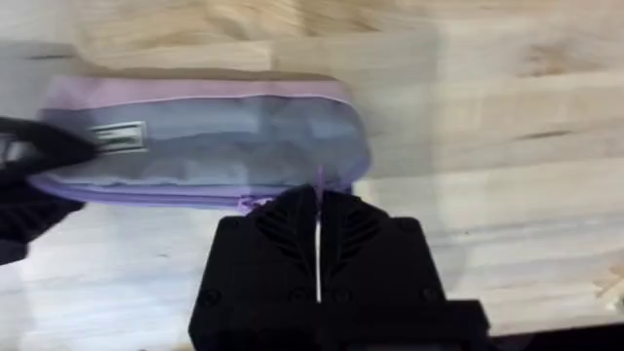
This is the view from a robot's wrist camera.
Q: closest to cam between pixel 99,300 and pixel 146,87?
A: Pixel 146,87, I think.
Q: Looking at this photo, what's the depth of pixel 454,113? Answer in inches.
A: Looks like 11.9 inches.
Q: Looking at this photo, is pixel 355,28 farther from the camera than pixel 574,305?
A: no
Q: how far away is pixel 338,101 from the camera in this shot
Answer in inches.
A: Approximately 9.9 inches.
Q: Is pixel 256,17 at less than 5 inches from the camera?
A: no
Q: Report the point-to-point distance between pixel 574,305 and pixel 99,300. Answer in inches.
A: About 24.3 inches.
Q: Estimate the true distance between pixel 454,113 and pixel 146,87. Answer in inches.
A: About 9.5 inches apart.
